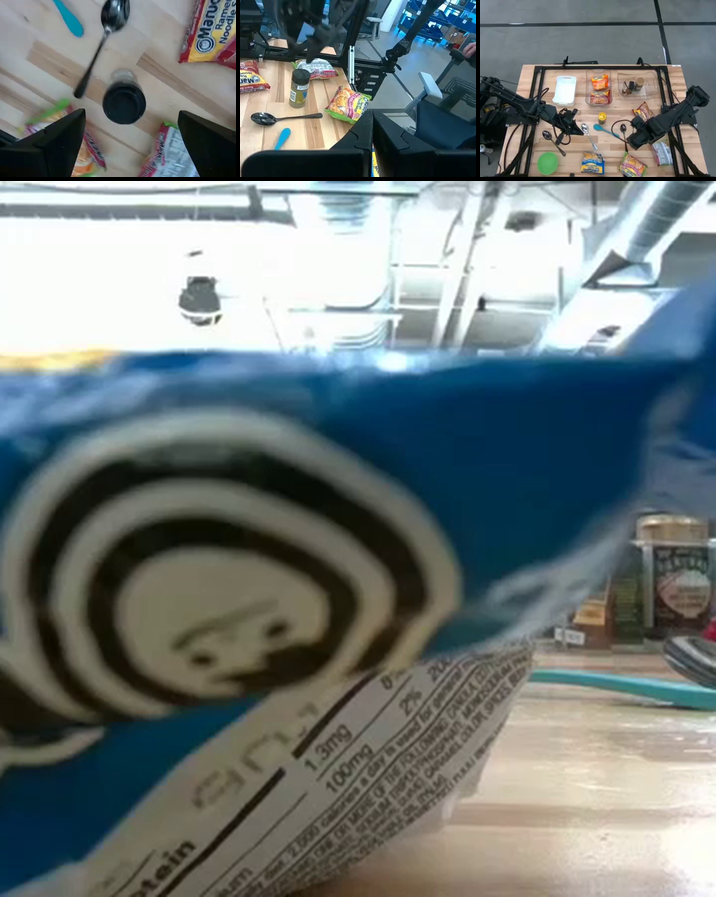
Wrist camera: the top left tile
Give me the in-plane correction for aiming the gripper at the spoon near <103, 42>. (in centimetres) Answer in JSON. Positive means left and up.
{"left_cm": 3.3, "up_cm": 3.8}

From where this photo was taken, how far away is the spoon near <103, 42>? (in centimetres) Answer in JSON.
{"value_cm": 24.5}

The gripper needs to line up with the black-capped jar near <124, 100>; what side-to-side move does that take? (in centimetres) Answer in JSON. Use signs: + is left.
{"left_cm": 0.5}

